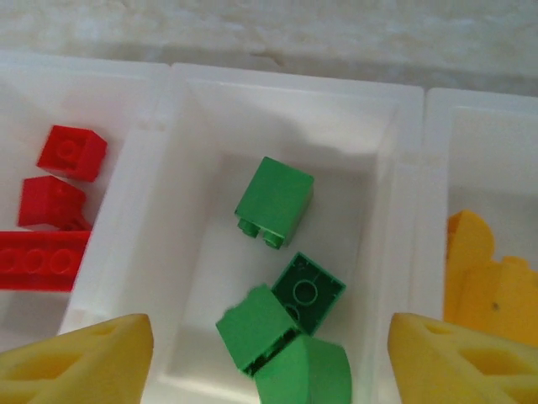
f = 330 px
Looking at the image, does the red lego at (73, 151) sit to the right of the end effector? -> no
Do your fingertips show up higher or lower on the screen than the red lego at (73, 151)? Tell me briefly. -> In the picture, the fingertips appear lower than the red lego at (73, 151).
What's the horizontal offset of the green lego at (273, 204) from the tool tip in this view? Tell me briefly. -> About 0.2 cm to the right.
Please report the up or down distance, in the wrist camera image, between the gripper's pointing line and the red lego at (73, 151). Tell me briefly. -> Estimate: 0.9 cm up.
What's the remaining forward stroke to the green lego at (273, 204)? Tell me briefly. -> 9.5 cm.
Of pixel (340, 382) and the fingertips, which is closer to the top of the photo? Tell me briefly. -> The fingertips are closer to the top edge than pixel (340, 382).
